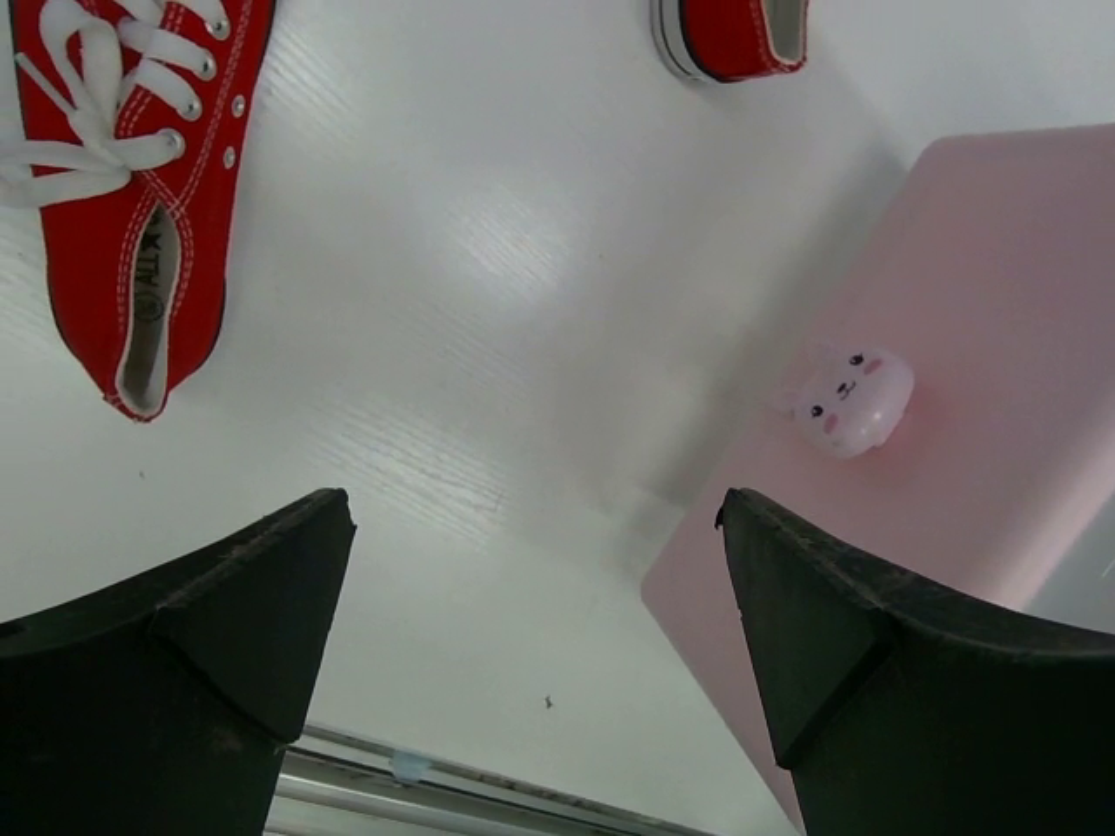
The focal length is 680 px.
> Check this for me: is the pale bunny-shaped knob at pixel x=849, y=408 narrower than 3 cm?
no
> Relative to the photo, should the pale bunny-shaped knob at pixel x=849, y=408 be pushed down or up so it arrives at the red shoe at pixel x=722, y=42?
up
